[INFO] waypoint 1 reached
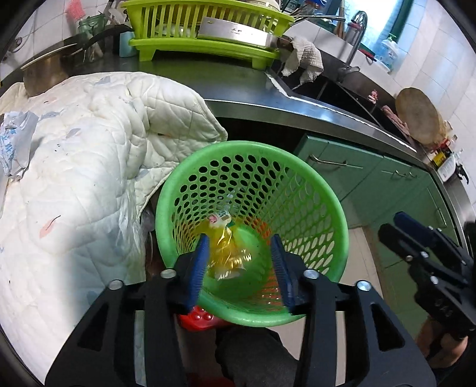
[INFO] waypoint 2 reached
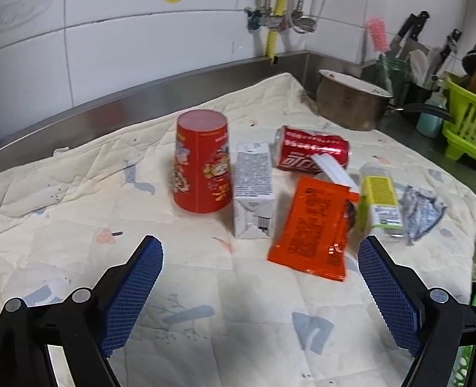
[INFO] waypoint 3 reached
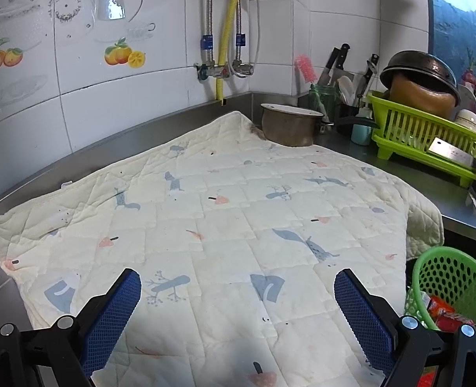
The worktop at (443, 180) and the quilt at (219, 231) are sixty-six centimetres apart.
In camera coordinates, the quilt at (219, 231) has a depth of thirty-five centimetres.
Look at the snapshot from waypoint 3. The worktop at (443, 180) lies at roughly fifty-two centimetres from the camera.
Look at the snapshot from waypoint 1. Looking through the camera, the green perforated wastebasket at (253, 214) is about forty-three centimetres away.
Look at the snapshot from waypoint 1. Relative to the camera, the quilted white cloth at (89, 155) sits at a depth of thirteen centimetres.
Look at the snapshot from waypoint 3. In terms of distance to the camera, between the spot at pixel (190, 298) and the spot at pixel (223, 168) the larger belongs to the spot at pixel (223, 168).
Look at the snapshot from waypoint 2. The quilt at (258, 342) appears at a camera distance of twenty-two centimetres.
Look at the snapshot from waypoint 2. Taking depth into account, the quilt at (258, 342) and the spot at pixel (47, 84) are thirty-seven centimetres apart.
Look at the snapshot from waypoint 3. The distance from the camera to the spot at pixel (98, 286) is twenty-five centimetres.
